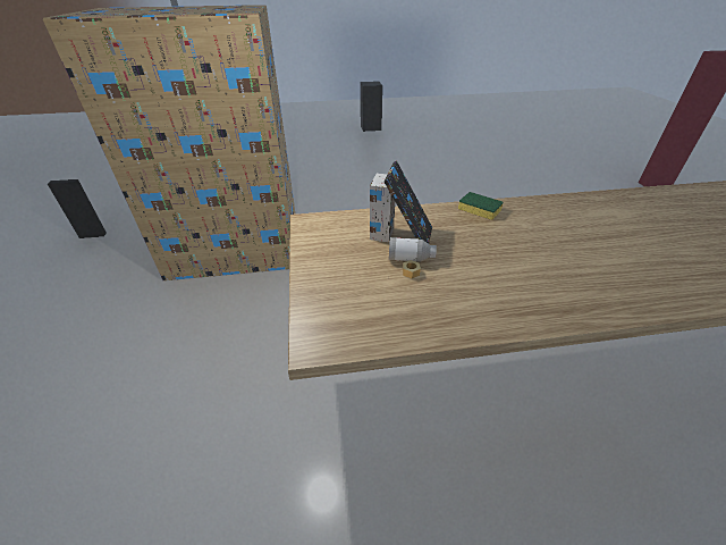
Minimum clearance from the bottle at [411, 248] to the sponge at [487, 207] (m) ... 0.251 metres
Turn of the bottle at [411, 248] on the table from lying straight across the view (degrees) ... 7 degrees
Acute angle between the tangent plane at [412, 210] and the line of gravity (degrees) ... 31 degrees
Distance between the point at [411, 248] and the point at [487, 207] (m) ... 0.325 metres
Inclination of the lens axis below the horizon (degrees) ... 39 degrees
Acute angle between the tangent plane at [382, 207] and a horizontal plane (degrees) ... 90 degrees
